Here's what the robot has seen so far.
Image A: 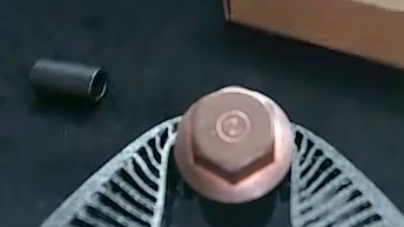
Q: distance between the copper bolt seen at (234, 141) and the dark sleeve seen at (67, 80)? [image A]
About 17.6 cm
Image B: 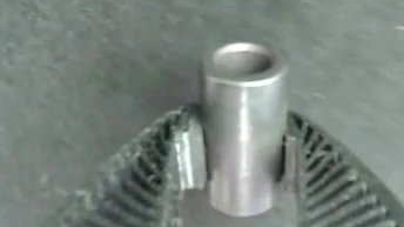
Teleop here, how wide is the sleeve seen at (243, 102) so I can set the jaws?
About 1.8 cm
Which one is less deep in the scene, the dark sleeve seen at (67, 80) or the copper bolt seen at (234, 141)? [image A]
The copper bolt
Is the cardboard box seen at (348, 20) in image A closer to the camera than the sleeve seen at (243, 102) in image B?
No
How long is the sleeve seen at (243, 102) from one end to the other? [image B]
About 4.1 cm
